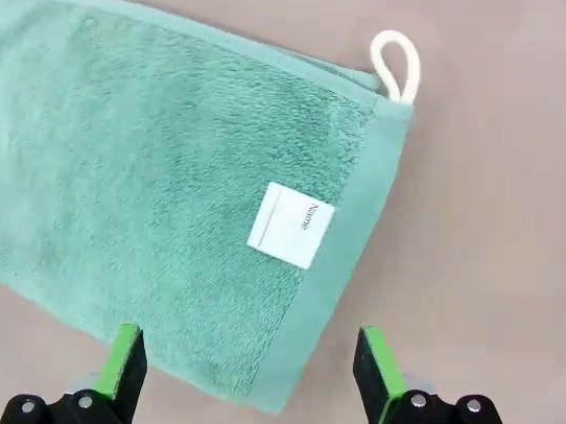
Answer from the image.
- Teleop here, how wide is the white name tag so I can set the jaws?
A) 3.2 centimeters B) 10.2 centimeters C) 18.1 centimeters D) 5.7 centimeters
- A
- what is distance of the green towel to the camera
A) 18.0 centimeters B) 25.8 centimeters
- A
